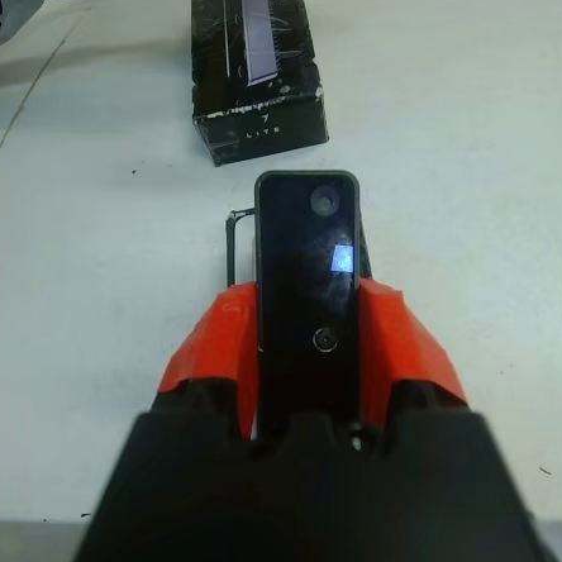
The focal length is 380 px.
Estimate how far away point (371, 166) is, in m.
0.161
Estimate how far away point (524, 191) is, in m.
0.146
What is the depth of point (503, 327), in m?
0.130
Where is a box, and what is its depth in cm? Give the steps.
Location: (258, 106)
Edge pixels: (194, 82), (316, 67)
Size in pixels = √((316 - 194)² + (82 - 67)²) = 123 px
Real size ≈ 5.1 cm
Distance = focal length × real size / size in pixels = 380 × 5.1 / 123 = 15.8 cm
